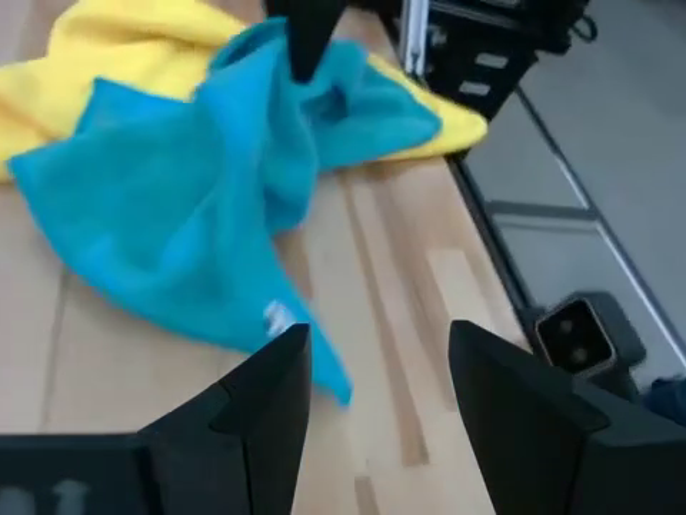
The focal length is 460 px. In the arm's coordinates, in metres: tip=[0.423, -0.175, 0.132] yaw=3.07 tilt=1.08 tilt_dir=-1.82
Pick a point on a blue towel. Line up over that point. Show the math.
Blue towel: pixel (165, 193)
Where the gripper would land: (265, 488)
Offset right in the picture ≈ -0.078 m
Offset up in the picture ≈ 0.147 m
Picture right, in the arm's axes = (cos(yaw), sin(yaw)) = (cos(3.07), sin(3.07)) = (-0.997, 0.072)
Picture up, in the arm's axes = (-sin(yaw), cos(yaw)) = (-0.072, -0.997)
Move = offset right × picture right + offset up × picture up = -0.078 × (-0.997, 0.072) + 0.147 × (-0.072, -0.997) = (0.067, -0.152) m
New position = tip + move = (0.423, -0.175) + (0.067, -0.152) = (0.490, -0.327) m
Length of the move = √(0.067² + (-0.152)²) = 0.166 m
Already lined up (within 0.02 m)? 0.166 ≥ 0.02, so no
